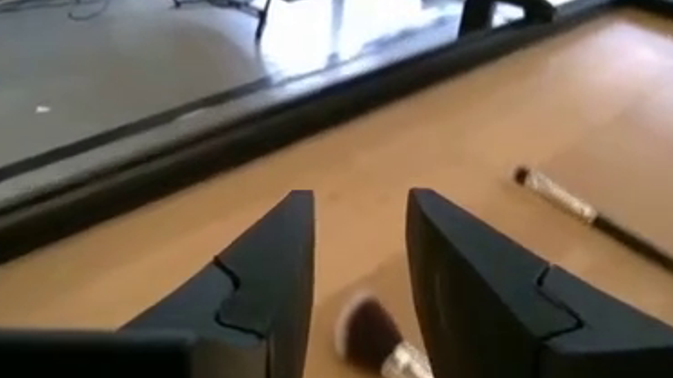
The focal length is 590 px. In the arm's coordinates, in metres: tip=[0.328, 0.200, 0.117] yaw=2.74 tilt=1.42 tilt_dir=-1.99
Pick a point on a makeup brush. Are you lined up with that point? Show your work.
Makeup brush: at (373, 346)
Spot straight below the gripper: below the image
Offset right in the image ≈ 0.030 m
Offset up in the image ≈ 0.067 m
Image right, in the arm's axes = (cos(yaw), sin(yaw)) = (cos(2.74), sin(2.74)) = (-0.920, 0.391)
Image up, in the arm's axes = (-sin(yaw), cos(yaw)) = (-0.391, -0.920)
Move = offset right * image right + offset up * image up = 0.030 * (-0.920, 0.391) + 0.067 * (-0.391, -0.920) = (-0.054, -0.050) m
Target = tip + move = (0.328, 0.200) + (-0.054, -0.050) = (0.274, 0.150) m
Distance to move = sqrt((-0.054)^2 + (-0.050)^2) = 0.074 m
Lined up (within 0.02 m)? 0.074 >= 0.02, so no
